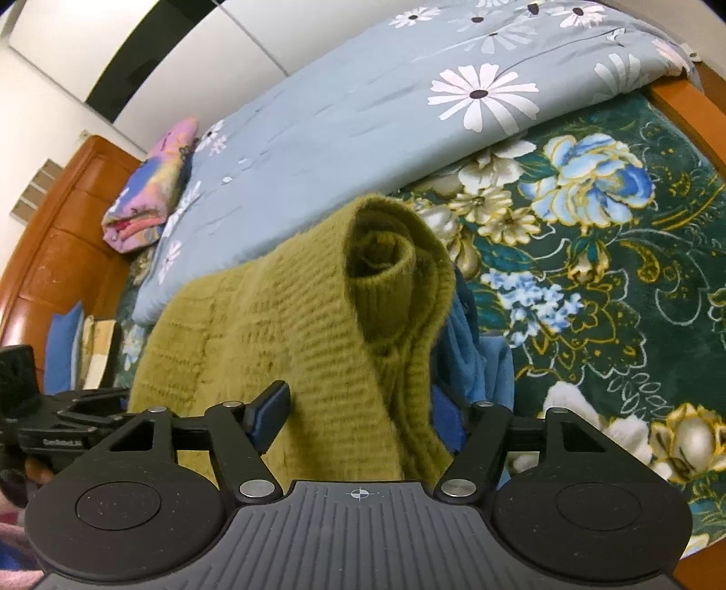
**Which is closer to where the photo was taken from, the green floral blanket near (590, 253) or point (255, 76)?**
green floral blanket near (590, 253)

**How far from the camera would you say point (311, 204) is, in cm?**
63.0

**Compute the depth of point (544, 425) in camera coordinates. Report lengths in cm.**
7.7

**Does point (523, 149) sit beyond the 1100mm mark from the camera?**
No.

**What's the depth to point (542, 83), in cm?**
40.4

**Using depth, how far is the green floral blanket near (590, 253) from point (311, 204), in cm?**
49.2

